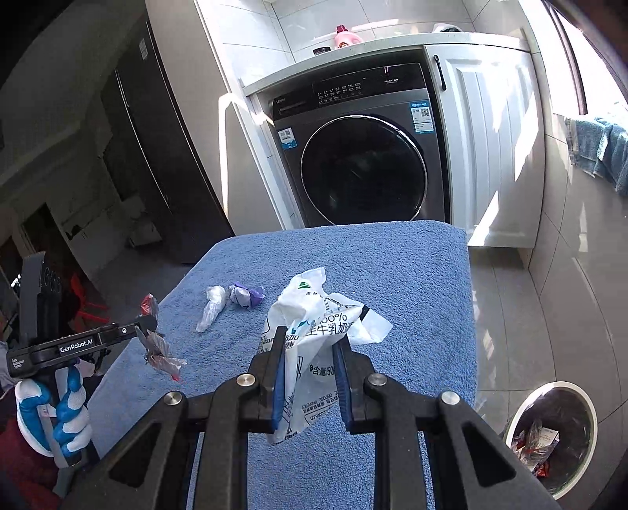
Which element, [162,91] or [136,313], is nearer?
[162,91]

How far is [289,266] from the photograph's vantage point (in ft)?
1.42

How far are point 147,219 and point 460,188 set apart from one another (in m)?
3.06

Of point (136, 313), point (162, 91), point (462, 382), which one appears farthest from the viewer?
point (136, 313)

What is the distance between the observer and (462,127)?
22.40 inches

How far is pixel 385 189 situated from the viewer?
31.50 inches

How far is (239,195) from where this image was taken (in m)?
1.03

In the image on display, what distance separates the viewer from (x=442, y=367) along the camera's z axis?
0.20 m

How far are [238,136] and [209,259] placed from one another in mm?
565

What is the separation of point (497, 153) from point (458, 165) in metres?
0.17

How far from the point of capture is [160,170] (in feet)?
3.95

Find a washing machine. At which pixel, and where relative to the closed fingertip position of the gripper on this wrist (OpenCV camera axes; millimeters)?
[361, 156], offset (177, -441, 627)

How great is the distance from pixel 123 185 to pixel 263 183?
287.9cm

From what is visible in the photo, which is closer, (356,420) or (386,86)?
(356,420)

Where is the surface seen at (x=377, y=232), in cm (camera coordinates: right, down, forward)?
(12.5, -7.5, 43.2)

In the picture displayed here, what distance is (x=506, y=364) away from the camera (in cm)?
53.6

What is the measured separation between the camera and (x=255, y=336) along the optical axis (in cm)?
32.7

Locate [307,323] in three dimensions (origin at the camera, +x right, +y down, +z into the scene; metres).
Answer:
(-0.001, 0.024, 0.114)

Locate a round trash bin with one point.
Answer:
[550, 432]

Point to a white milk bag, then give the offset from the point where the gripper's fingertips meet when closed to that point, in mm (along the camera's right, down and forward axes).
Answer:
[314, 314], offset (1, -16, -11)
